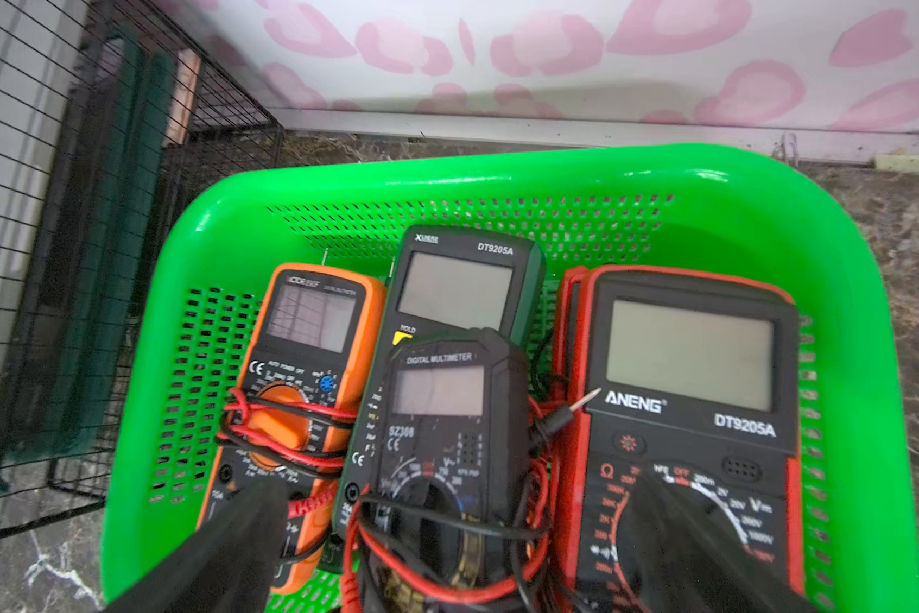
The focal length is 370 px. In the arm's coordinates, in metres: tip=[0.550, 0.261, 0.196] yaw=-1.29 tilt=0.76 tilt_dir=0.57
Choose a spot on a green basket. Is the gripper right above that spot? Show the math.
Green basket: at (700, 207)
Where the gripper would land: (485, 469)
Error right in the image ≈ 0.098 m
Error up in the image ≈ 0.107 m
Image right, in the arm's axes = (cos(yaw), sin(yaw)) = (cos(-1.29), sin(-1.29)) = (0.277, -0.961)
Image up, in the arm's axes = (-sin(yaw), cos(yaw)) = (0.961, 0.277)
Move = error right · image right + error up · image up = 0.098 · (0.277, -0.961) + 0.107 · (0.961, 0.277) = (0.130, -0.065) m
New position = tip + move = (0.550, 0.261) + (0.130, -0.065) = (0.680, 0.196) m
Length of the move = √(0.130² + (-0.065)²) = 0.145 m
Lined up (within 0.02 m)? 0.145 ≥ 0.02, so no
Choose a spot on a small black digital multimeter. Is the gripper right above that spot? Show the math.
Small black digital multimeter: at (468, 275)
Where the gripper would land: (485, 469)
Error right in the image ≈ -0.017 m
Error up in the image ≈ 0.083 m
Image right, in the arm's axes = (cos(yaw), sin(yaw)) = (cos(-1.29), sin(-1.29)) = (0.277, -0.961)
Image up, in the arm's axes = (-sin(yaw), cos(yaw)) = (0.961, 0.277)
Move = error right · image right + error up · image up = -0.017 · (0.277, -0.961) + 0.083 · (0.961, 0.277) = (0.075, 0.039) m
New position = tip + move = (0.550, 0.261) + (0.075, 0.039) = (0.625, 0.300) m
Length of the move = √(0.075² + 0.039²) = 0.085 m
Lined up (within 0.02 m)? 0.085 ≥ 0.02, so no
